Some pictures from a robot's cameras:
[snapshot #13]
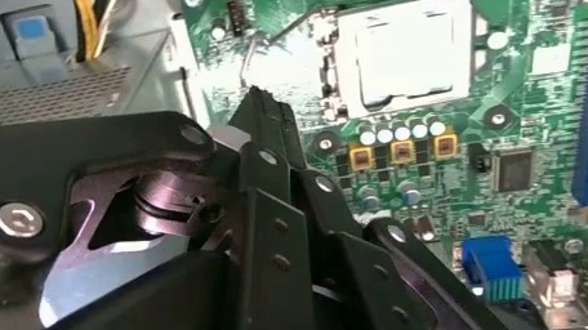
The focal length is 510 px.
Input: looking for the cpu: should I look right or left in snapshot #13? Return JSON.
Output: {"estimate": "right"}
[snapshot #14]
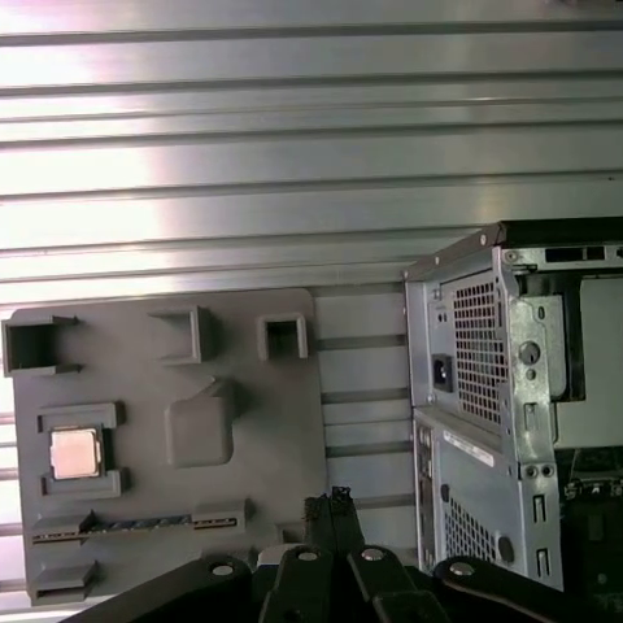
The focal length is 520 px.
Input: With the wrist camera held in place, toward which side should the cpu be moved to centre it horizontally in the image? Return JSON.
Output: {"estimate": "right"}
